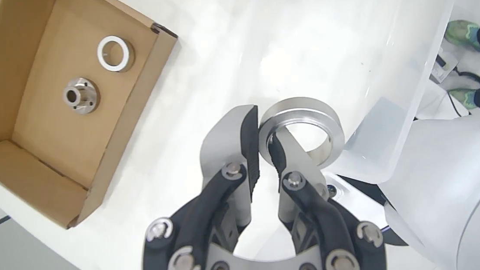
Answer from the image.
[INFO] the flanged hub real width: 4.8 centimeters
